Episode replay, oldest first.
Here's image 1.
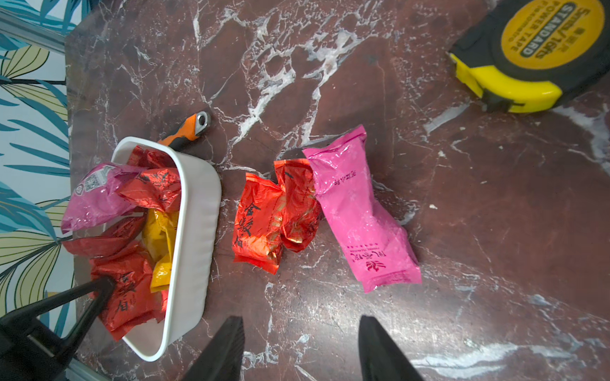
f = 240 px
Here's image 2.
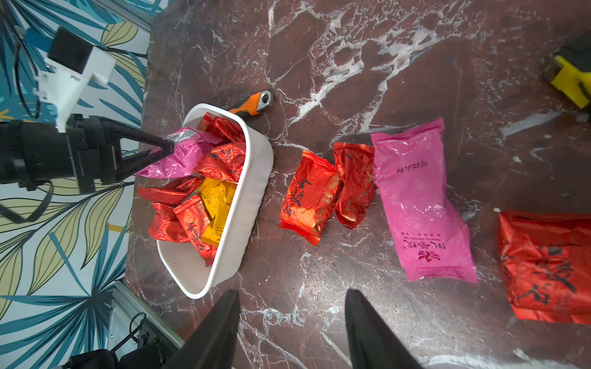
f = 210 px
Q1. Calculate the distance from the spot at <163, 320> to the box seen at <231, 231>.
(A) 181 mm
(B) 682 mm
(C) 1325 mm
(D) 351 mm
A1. (D)

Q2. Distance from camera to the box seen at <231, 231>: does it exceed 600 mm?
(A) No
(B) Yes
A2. (A)

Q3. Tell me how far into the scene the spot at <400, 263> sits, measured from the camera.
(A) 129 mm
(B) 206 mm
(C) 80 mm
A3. (B)

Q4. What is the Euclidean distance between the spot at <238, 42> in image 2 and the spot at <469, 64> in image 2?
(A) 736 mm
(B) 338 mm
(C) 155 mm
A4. (B)

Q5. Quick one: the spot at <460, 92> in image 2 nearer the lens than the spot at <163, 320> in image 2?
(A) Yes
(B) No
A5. (A)

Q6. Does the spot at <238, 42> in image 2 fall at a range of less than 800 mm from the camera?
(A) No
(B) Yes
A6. (B)

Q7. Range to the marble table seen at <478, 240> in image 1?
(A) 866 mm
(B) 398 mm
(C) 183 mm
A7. (C)

